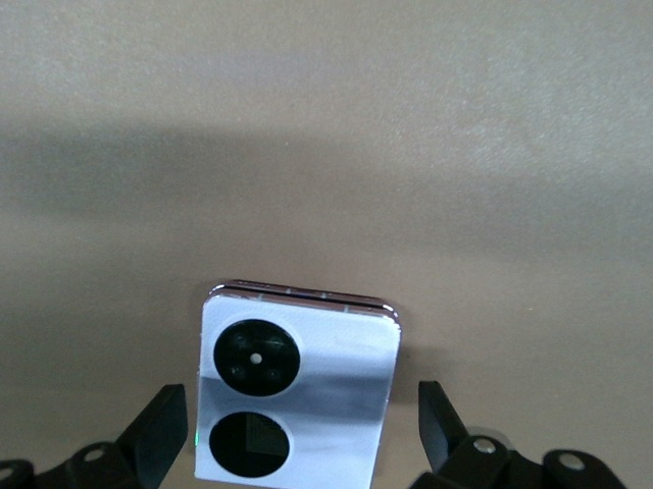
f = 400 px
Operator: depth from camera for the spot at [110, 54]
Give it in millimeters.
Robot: Roughly 135 mm
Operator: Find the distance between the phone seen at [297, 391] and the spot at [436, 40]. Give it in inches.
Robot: Roughly 5.2 in
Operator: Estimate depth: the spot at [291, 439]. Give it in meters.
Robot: Roughly 0.153 m
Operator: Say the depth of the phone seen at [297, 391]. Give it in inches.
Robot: Roughly 5.8 in
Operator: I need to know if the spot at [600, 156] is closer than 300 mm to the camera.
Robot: Yes
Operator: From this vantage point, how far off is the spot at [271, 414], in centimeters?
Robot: Roughly 14.9 cm
